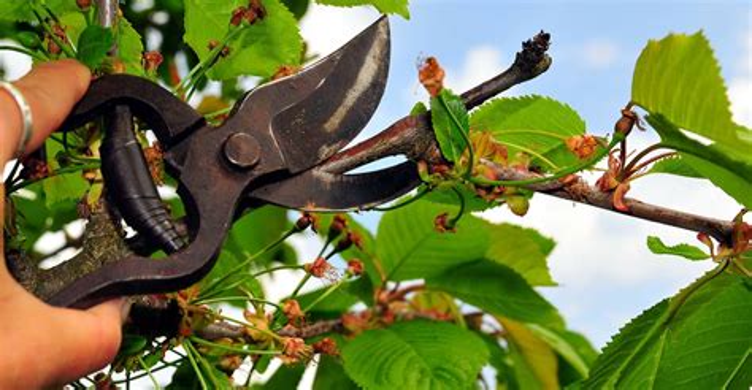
Q: For this image, determine the depth of the curved cutting blade @ (340, 189).
A) 92.5 cm
B) 175.3 cm
A: A
Q: Would you say the pruning shears @ (234, 160) sits under 200 cm away from the camera?
A) No
B) Yes
A: B
Q: What's the distance between the pruning shears @ (234, 160) and the small branch fork @ (517, 73)?
A) 7.3 cm
B) 14.2 cm
A: B
Q: What's the depth of the leaf stem @ (557, 173) in this frame?
A) 88.9 cm
B) 137.7 cm
C) 57.4 cm
A: A
Q: What's the depth to the small branch fork @ (517, 73)?
A) 87.0 cm
B) 43.7 cm
A: A
